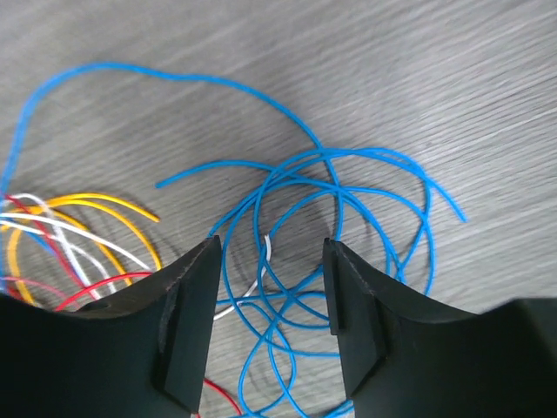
range to the surface at column 157, row 104:
5.7in
range to the surface at column 107, row 46:
5.5in
range to the surface at column 275, row 165:
5.9in
range to the surface at column 50, row 179:
6.1in
range to the surface at column 248, row 160:
5.9in
range to the surface at column 21, row 239:
6.4in
the surface at column 244, row 399 depth value:
7.2in
the surface at column 248, row 160 / the surface at column 275, row 165 distance:
0.5in
